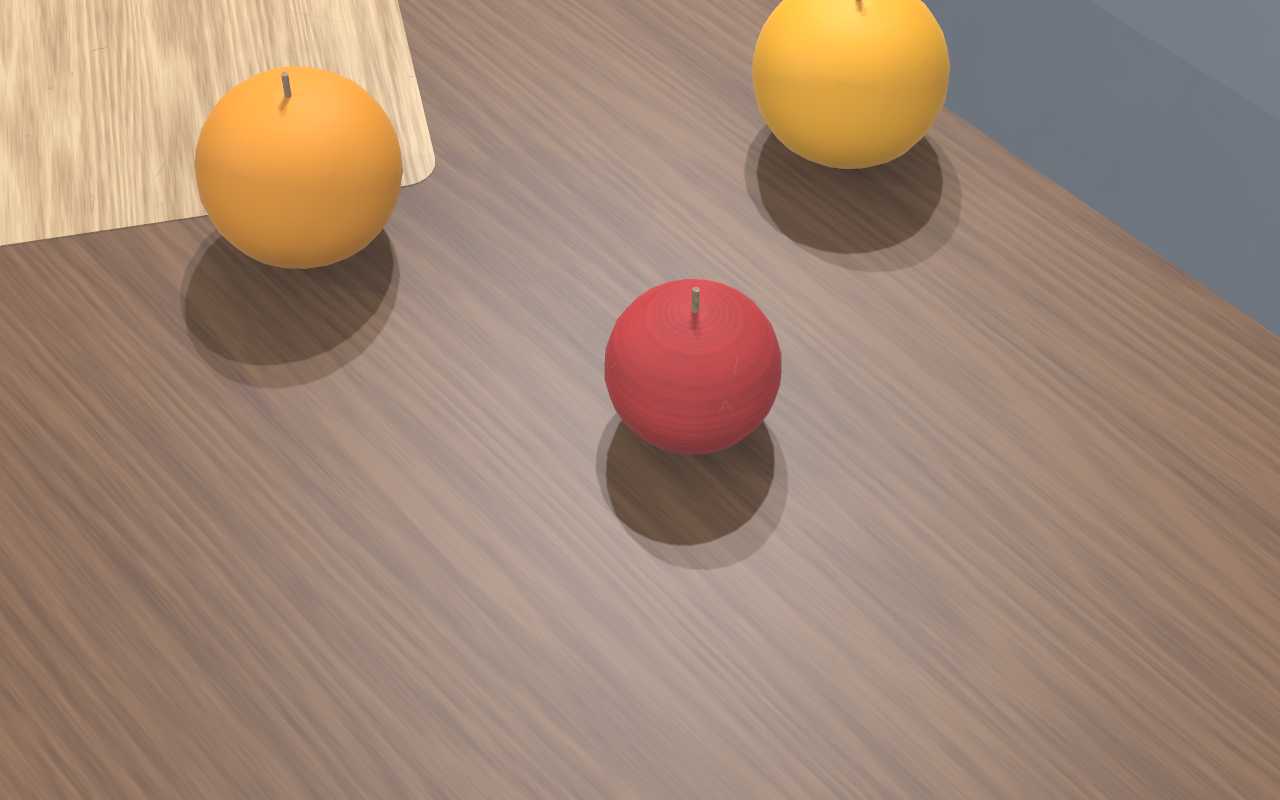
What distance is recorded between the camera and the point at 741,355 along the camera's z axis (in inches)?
27.28

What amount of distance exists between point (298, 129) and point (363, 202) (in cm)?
3.5

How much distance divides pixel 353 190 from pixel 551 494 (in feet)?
0.438

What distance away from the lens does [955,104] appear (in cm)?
135.5

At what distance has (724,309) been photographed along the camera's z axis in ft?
2.294

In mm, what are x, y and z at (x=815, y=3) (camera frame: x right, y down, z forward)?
(67, -151, 786)

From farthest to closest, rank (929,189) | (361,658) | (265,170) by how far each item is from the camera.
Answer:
1. (929,189)
2. (265,170)
3. (361,658)

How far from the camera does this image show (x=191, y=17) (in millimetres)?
886

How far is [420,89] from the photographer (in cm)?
85.7

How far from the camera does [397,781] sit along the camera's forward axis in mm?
643

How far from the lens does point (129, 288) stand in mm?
781

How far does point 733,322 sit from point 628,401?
0.147ft

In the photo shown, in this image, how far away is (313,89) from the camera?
2.460ft

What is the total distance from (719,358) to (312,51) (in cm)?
27.9

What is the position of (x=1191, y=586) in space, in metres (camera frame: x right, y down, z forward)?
(0.186, 0.063, 0.694)

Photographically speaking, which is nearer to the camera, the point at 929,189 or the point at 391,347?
the point at 391,347

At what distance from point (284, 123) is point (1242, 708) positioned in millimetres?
385

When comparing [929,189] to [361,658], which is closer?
[361,658]

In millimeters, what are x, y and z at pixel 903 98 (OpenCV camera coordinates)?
(100, -114, 780)

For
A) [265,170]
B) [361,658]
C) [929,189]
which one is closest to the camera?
[361,658]

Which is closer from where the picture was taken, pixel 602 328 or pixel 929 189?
pixel 602 328

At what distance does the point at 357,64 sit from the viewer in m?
0.866

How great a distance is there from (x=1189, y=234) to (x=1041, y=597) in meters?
0.612
